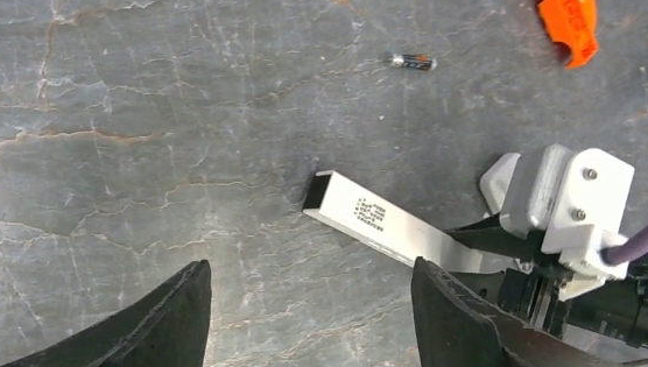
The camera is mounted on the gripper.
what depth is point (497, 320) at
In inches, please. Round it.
Depth: 4 in.
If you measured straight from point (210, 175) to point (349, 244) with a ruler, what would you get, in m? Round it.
About 0.11 m apart.
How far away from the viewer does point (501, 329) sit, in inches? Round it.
The camera is 4 in from point (501, 329).
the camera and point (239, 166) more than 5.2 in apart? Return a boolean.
True
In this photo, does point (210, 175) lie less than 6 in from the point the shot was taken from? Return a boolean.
False
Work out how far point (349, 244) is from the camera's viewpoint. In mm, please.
Roughly 364 mm.
